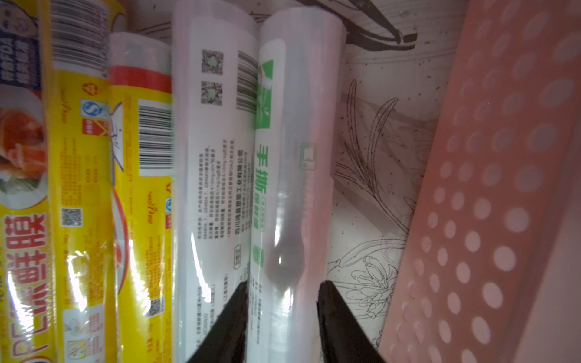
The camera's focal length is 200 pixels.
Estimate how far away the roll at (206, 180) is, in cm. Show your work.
Physical size ≈ 4.1 cm
Endpoints: (174, 180), (251, 181)
Size in the image = √((251 − 174)² + (181 − 180)²) = 77 px
Distance from the camera = focal length × physical size / size in the image = 200 × 4.1 / 77 = 10.6 cm
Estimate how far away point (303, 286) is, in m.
0.107
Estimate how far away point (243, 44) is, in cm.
10.4
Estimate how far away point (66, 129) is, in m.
0.114
